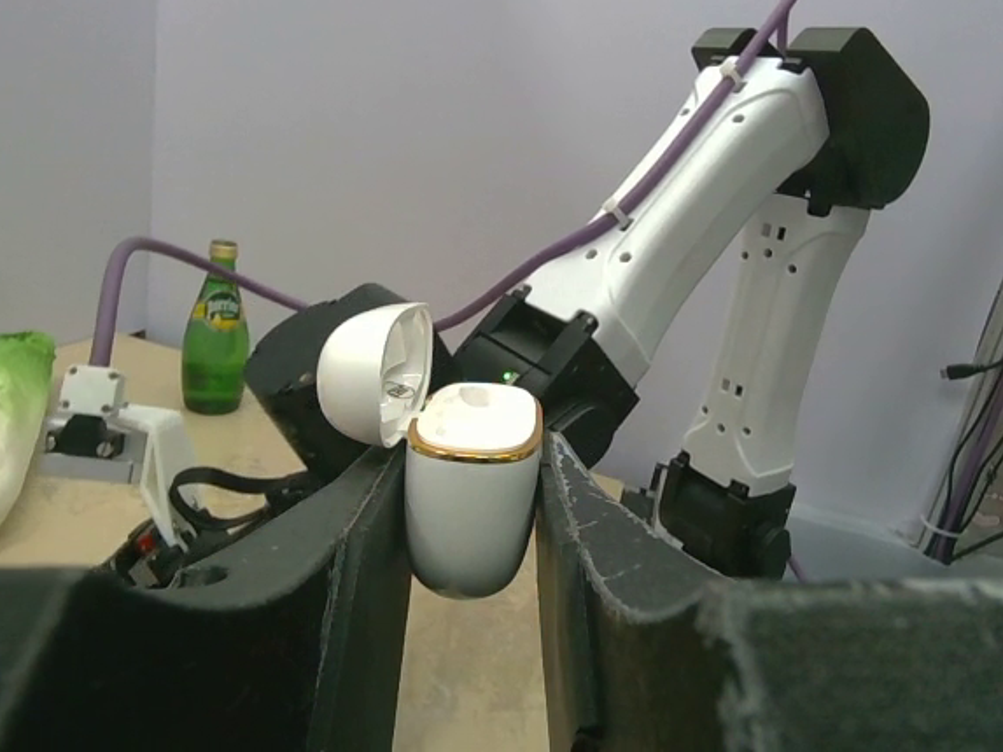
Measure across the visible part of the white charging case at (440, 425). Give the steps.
True span ≈ 5.3 cm
Endpoints: (374, 309), (520, 564)
Span in pixels = sqrt((520 - 374)^2 + (564 - 309)^2) = 294 px
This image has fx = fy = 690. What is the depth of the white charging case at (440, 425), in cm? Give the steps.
Distance from the camera = focal length * true span / span in pixels = 690 * 5.3 / 294 = 12.4 cm
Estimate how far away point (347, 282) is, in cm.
86.4
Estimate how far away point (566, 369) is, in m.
0.300
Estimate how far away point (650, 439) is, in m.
0.811
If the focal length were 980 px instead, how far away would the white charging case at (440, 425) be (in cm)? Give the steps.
Distance from the camera = focal length * true span / span in pixels = 980 * 5.3 / 294 = 17.7 cm
